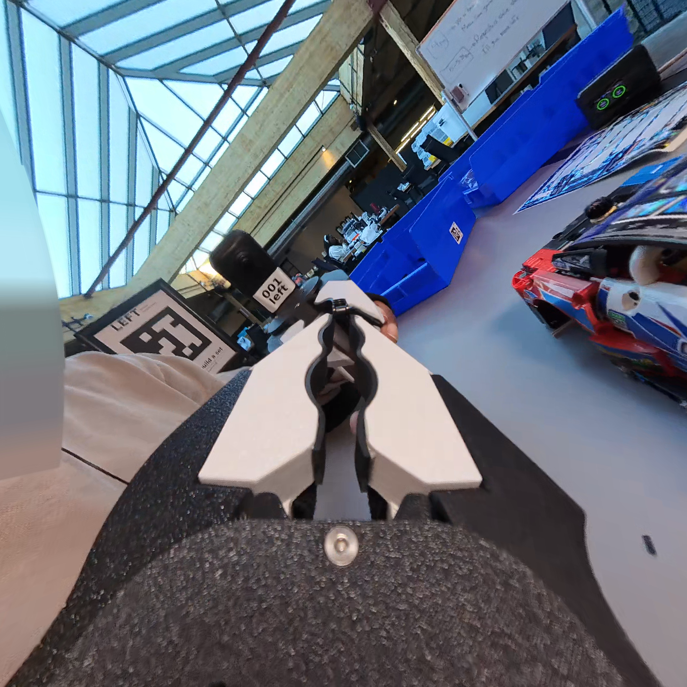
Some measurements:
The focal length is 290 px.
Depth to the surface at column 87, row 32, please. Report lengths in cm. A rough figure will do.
I'd say 381cm.
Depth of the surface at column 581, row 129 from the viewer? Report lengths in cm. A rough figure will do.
I'd estimate 49cm.
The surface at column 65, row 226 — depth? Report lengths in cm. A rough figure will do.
466cm.
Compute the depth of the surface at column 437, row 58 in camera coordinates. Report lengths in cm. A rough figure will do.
227cm or so.
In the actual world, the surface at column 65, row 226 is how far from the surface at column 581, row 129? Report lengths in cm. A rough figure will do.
Straight line: 661cm.
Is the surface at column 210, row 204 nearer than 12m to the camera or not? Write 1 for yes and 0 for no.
1
